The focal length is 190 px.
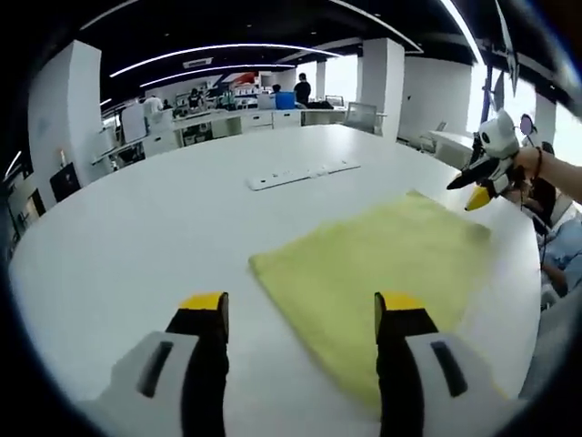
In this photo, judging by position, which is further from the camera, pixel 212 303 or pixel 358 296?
pixel 358 296

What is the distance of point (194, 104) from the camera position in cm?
403.1

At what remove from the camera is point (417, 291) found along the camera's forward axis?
0.171 meters

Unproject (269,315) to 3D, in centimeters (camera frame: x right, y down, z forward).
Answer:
(-2.8, 9.3, 16.2)

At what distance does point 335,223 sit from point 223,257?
159mm

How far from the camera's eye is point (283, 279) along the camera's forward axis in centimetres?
19.4

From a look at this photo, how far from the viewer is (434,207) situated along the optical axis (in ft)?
1.031

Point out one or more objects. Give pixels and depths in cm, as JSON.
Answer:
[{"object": "flat white strip", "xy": [300, 173], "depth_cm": 42.9}, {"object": "yellow-green garment", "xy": [373, 264], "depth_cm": 20.7}, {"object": "white table", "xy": [136, 246], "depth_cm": 22.3}]

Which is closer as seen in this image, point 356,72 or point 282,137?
point 282,137

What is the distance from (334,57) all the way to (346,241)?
263.89 inches

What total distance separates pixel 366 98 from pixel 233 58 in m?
4.557

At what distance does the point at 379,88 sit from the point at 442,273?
431.9 cm

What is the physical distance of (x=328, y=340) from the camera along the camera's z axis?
13.8 cm

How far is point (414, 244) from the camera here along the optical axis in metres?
0.233

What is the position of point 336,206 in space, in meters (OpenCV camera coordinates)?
(0.062, -0.016, 0.317)

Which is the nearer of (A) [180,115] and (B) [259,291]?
(B) [259,291]

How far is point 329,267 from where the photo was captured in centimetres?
20.7

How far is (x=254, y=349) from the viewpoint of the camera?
13.3 centimetres
